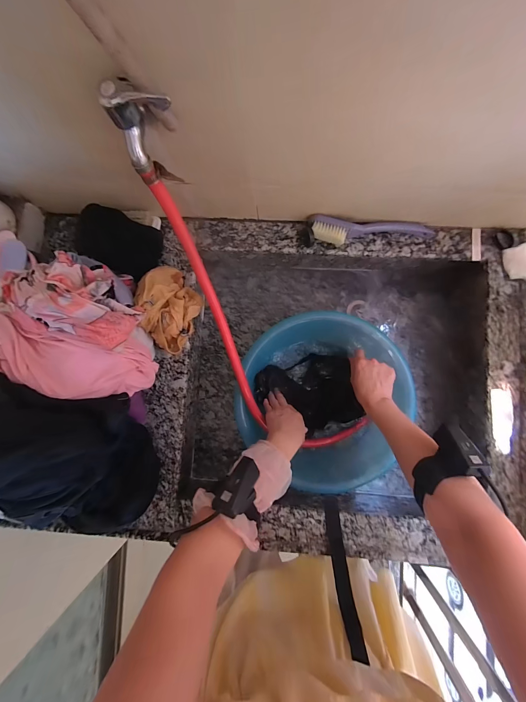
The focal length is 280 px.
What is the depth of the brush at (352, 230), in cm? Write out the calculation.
Edge pixels: (307, 226), (433, 237)
Physical size across the line of sight ≈ 22.8 cm
Size in pixels = √((433 − 307)² + (237 − 226)²) = 126 px
Depth = focal length × physical size / size in pixels = 280 × 22.8 / 126 = 50.7 cm
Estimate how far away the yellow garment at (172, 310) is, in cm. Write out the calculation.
Edge pixels: (142, 277), (190, 336)
Physical size across the line of sight ≈ 13.2 cm
Size in pixels = √((190 − 142)² + (336 − 277)²) = 76 px
Depth = focal length × physical size / size in pixels = 280 × 13.2 / 76 = 48.6 cm
